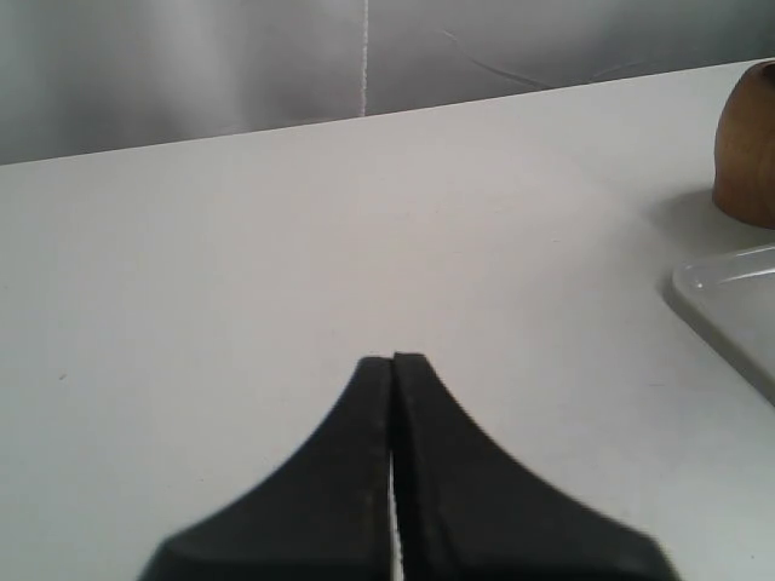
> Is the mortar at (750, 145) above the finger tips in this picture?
yes
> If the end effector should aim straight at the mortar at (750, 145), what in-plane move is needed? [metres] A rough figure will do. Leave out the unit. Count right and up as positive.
[+0.25, +0.00]
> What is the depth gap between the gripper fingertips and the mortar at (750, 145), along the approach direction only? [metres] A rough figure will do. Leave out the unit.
0.31
